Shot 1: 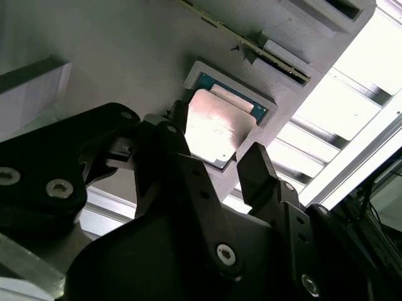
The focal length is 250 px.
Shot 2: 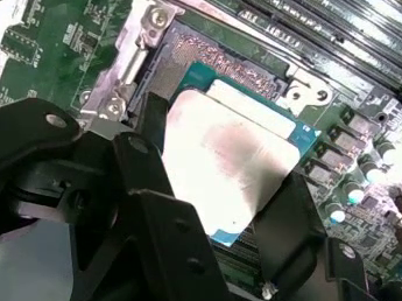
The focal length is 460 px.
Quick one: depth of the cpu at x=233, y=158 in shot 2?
about 14.9 cm
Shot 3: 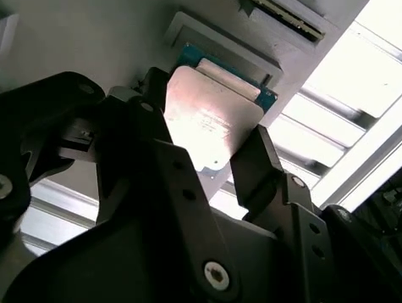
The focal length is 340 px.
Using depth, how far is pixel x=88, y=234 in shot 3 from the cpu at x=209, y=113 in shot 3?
about 9.0 cm
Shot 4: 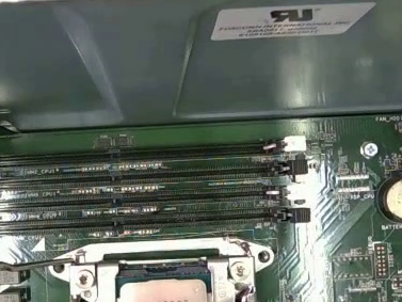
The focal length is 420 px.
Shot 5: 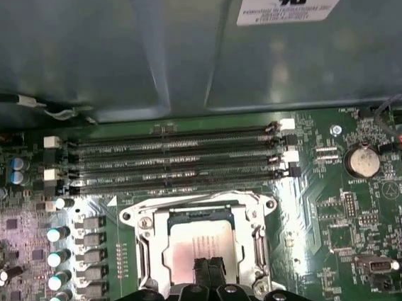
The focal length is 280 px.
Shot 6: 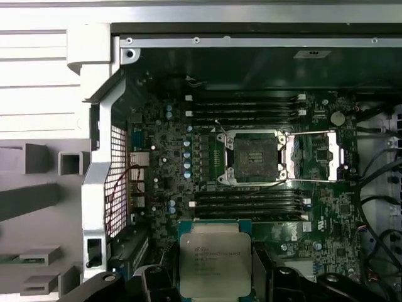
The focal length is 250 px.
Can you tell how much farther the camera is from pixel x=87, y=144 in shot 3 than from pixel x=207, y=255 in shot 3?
about 4.1 cm
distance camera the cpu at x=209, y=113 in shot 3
about 14.9 cm
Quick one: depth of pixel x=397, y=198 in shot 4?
about 20.1 cm
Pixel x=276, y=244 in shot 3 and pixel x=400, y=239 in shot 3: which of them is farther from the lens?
pixel x=400, y=239 in shot 3
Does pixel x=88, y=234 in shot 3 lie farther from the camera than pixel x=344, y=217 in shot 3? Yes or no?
no
